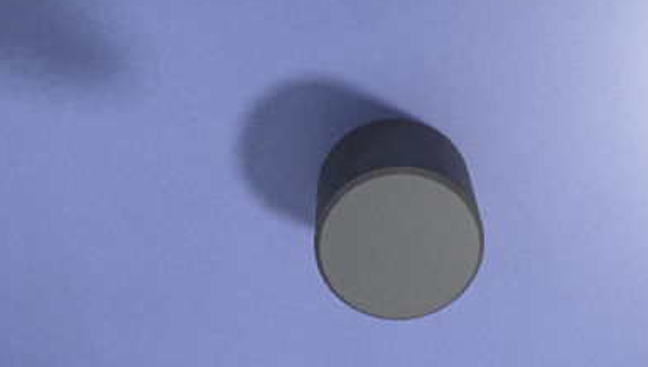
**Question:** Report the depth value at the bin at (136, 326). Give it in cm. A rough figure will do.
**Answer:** The bin at (136, 326) sits about 25 centimeters away.

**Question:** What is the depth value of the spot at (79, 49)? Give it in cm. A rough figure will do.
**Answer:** Roughly 22 centimeters from the viewpoint.

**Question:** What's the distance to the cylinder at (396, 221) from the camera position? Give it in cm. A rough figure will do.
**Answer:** Depth: 20 centimeters.

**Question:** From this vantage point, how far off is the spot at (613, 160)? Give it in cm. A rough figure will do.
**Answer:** 23 centimeters from the camera.

